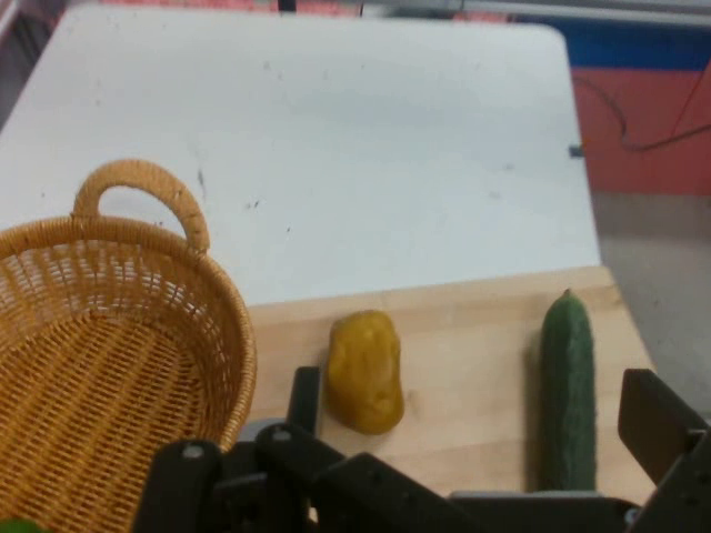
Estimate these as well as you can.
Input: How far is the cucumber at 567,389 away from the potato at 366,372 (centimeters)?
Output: 14.0 cm
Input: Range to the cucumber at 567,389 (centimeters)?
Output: 46.7 cm
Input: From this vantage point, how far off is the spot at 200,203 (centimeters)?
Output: 62.7 cm
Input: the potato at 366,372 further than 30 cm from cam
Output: yes
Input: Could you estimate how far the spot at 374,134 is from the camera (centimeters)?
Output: 68.4 cm
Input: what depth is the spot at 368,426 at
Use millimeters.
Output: 458 mm
